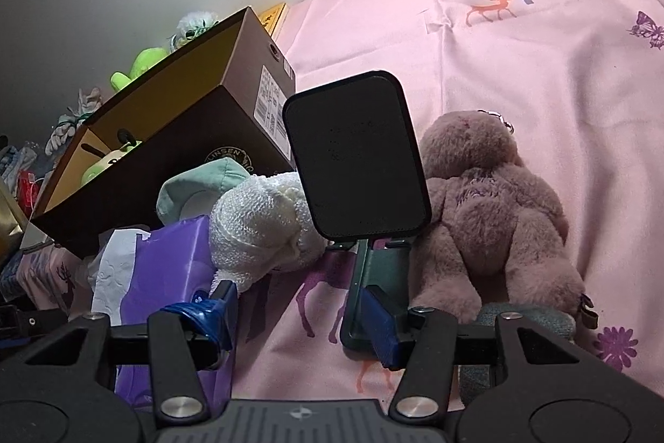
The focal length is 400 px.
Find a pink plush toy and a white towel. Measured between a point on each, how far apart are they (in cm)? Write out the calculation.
Pink plush toy: pixel (496, 217), depth ≈ 19.7 cm
White towel: pixel (263, 229), depth ≈ 26.3 cm
Gap in the image plane ≈ 13.0 cm
Depth gap = 26.3 - 19.7 = 6.6 cm
Straight-line distance = √(gap in the image plane² + depth gap²) = √(13.0² + 6.6²) = 14.6 cm
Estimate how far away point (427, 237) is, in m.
0.213
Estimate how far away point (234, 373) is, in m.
0.269
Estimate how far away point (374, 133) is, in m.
0.198
